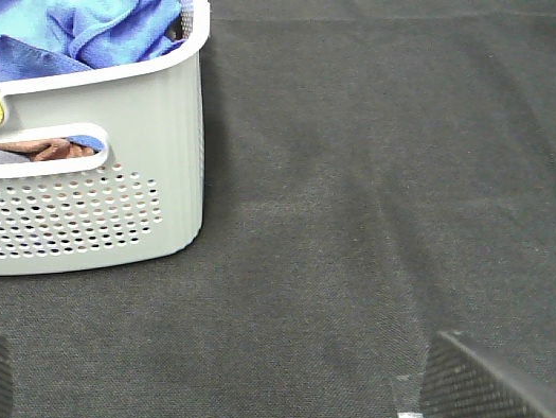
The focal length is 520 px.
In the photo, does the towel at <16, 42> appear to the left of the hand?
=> yes
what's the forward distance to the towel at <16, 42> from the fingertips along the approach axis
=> Roughly 14.5 in ahead of the tips.
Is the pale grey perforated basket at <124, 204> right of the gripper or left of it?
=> I'd say left.
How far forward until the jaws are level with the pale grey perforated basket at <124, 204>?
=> 10.3 in more.
